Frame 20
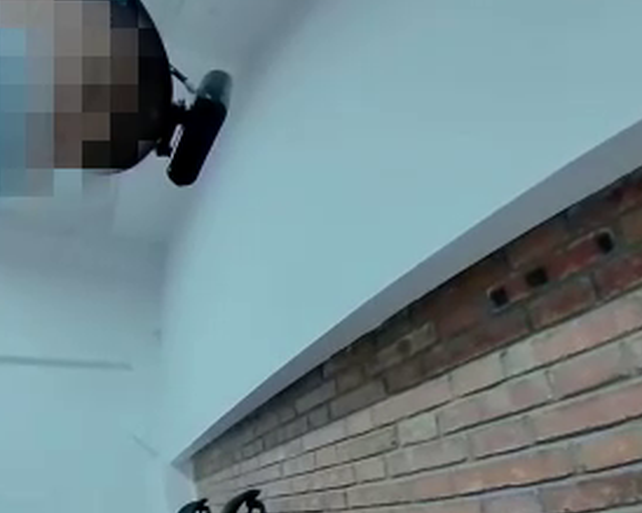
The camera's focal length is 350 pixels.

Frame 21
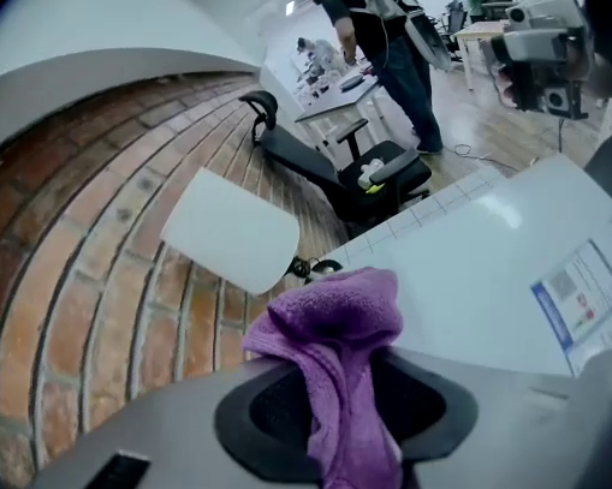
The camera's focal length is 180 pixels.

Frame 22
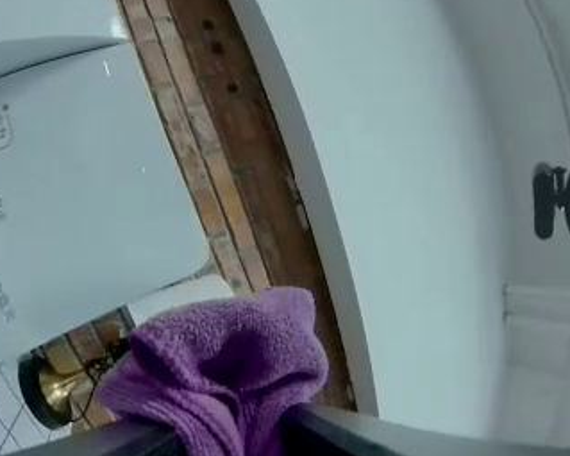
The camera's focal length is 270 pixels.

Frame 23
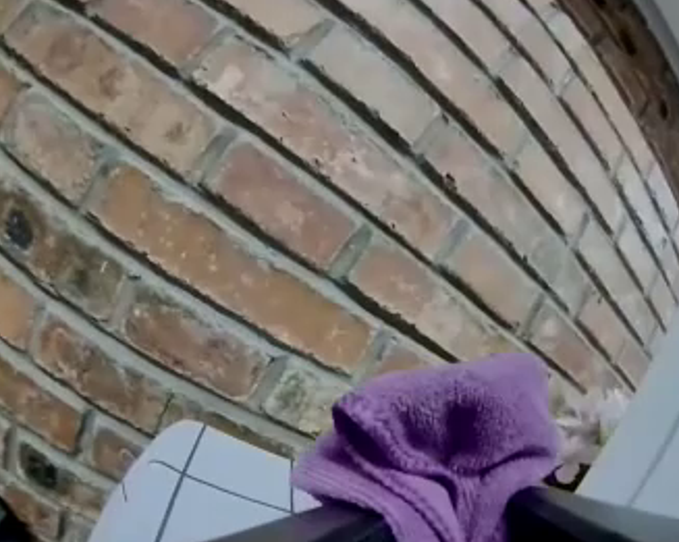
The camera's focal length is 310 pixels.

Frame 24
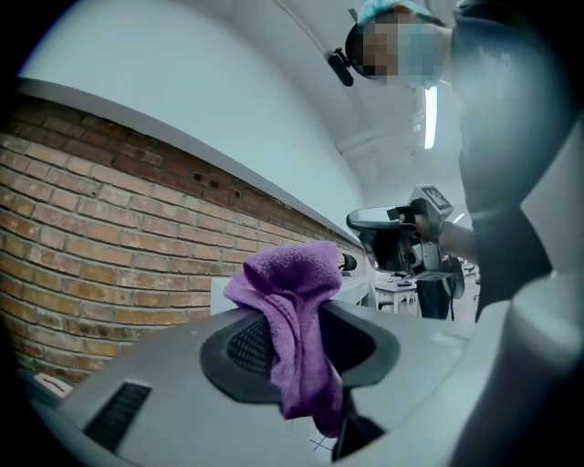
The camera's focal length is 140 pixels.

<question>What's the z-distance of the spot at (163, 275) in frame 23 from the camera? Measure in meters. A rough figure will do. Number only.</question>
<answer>0.23</answer>
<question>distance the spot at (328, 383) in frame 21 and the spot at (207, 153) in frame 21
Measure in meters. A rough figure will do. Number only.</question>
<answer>0.63</answer>
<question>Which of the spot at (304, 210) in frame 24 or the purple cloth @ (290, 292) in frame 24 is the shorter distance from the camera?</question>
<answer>purple cloth @ (290, 292) in frame 24</answer>
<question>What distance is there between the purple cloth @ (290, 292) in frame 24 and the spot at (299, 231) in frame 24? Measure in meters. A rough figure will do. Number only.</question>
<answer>0.90</answer>
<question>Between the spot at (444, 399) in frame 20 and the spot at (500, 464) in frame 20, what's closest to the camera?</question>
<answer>spot at (500, 464) in frame 20</answer>
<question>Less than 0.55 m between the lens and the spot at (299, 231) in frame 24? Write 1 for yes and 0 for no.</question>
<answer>0</answer>
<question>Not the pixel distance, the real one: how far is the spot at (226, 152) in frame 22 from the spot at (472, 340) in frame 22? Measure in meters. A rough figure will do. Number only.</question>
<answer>1.36</answer>
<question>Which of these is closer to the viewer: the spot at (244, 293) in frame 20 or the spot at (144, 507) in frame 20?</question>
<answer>spot at (244, 293) in frame 20</answer>
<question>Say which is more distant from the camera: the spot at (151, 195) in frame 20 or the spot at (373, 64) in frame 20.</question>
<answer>spot at (151, 195) in frame 20</answer>
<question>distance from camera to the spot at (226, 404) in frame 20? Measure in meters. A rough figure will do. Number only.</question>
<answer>1.17</answer>
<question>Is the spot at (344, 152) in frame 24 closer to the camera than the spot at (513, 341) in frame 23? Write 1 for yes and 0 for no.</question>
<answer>0</answer>
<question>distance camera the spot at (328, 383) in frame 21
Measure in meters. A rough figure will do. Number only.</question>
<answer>0.08</answer>
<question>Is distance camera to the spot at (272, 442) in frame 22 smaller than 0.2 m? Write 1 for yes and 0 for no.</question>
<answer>1</answer>
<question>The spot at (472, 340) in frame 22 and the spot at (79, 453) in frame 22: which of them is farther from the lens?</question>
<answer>spot at (472, 340) in frame 22</answer>
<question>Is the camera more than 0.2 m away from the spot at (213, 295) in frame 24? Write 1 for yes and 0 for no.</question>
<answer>1</answer>
